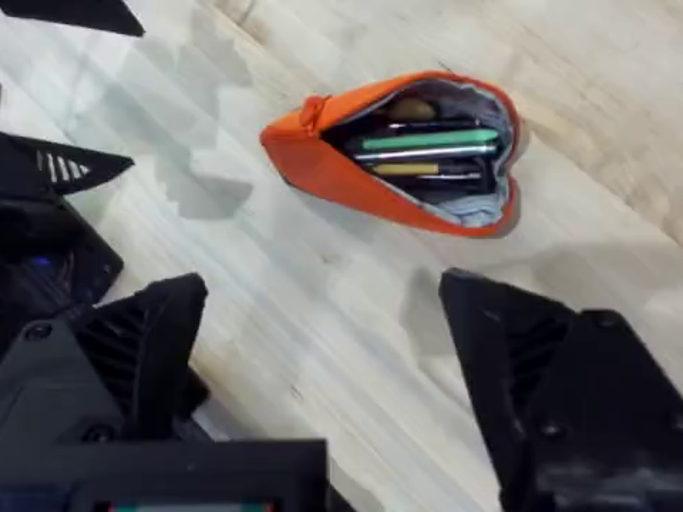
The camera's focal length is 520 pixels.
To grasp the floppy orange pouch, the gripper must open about 11 centimetres.
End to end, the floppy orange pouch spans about 20 centimetres.
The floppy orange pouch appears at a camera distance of 46 centimetres.
